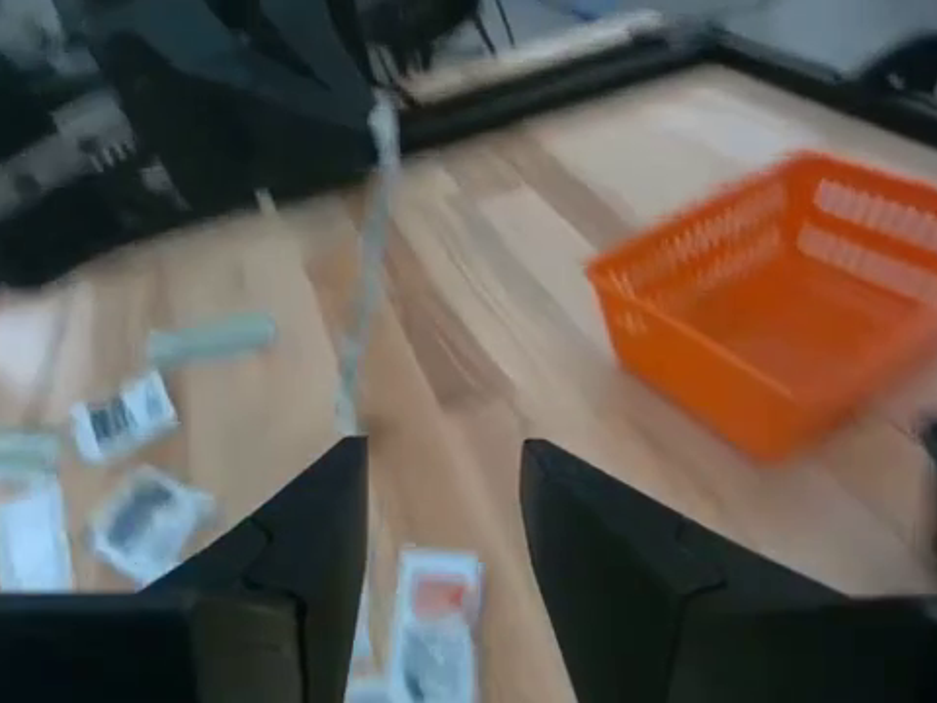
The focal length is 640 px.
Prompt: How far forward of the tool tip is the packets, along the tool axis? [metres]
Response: around 0.235 m

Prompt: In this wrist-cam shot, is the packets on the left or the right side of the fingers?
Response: left

